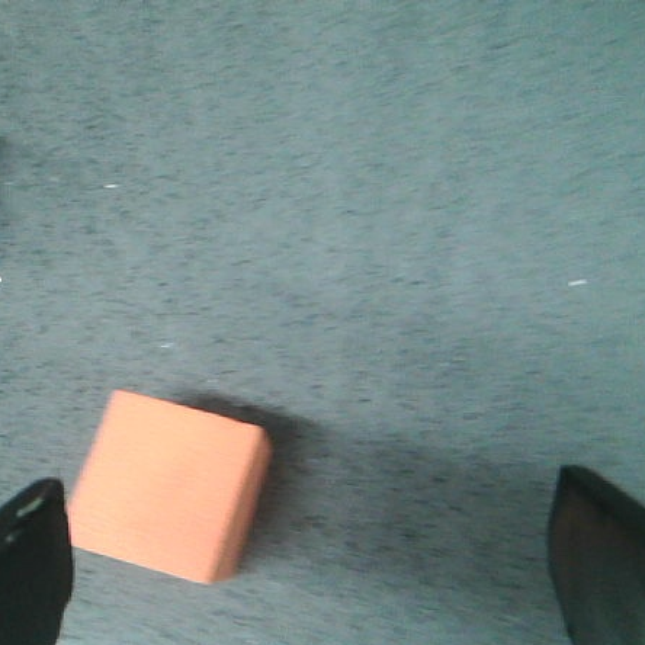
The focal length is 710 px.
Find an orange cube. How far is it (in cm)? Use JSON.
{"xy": [169, 485], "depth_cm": 27.2}
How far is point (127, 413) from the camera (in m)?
0.281
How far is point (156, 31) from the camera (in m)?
0.413
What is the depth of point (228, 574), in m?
0.302
